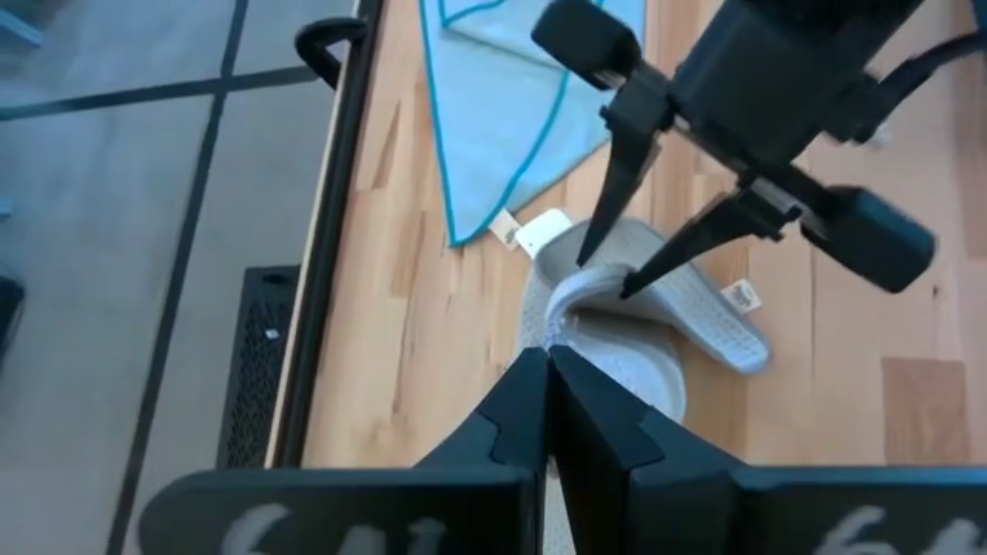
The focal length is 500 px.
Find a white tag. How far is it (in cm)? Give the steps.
Pixel: (535, 233)
Endpoints: (521, 247), (562, 213)
Span in the image = √((562 − 521)² + (247 − 213)²) = 53 px
Actual span ≈ 5.0 cm
Distance from the camera = focal length × actual span / span in the image = 500 × 5.0 / 53 = 47.2 cm
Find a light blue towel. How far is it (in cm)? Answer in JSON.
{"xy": [515, 113], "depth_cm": 50.4}
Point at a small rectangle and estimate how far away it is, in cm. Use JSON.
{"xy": [927, 426], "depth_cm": 33.7}
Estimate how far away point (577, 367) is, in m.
0.093
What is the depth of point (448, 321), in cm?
47.7
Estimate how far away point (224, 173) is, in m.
1.864
